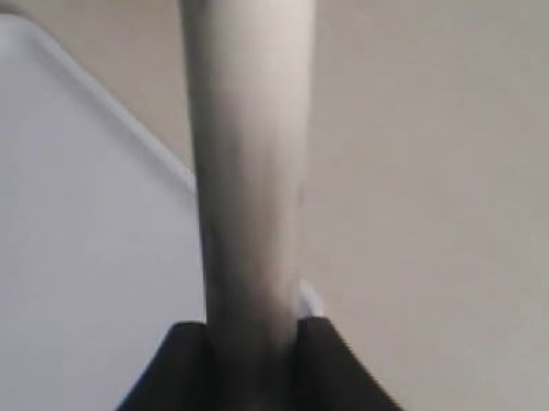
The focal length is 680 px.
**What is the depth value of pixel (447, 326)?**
15.4 in

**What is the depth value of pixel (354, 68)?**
15.3 in

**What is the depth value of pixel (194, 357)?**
4.0 in

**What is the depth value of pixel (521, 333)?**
15.5 in

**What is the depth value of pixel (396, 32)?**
15.4 in

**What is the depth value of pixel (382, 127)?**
15.3 in

